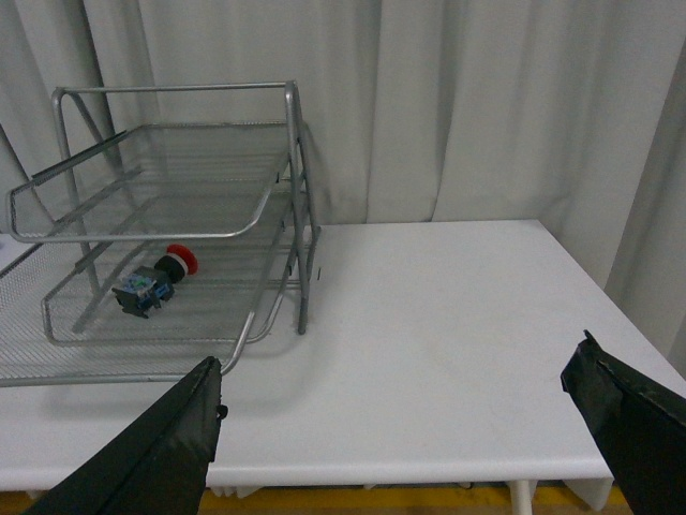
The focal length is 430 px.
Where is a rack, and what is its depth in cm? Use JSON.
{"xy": [165, 174], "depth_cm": 66.3}
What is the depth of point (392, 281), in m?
0.598
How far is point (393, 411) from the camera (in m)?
0.414
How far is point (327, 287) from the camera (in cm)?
59.0
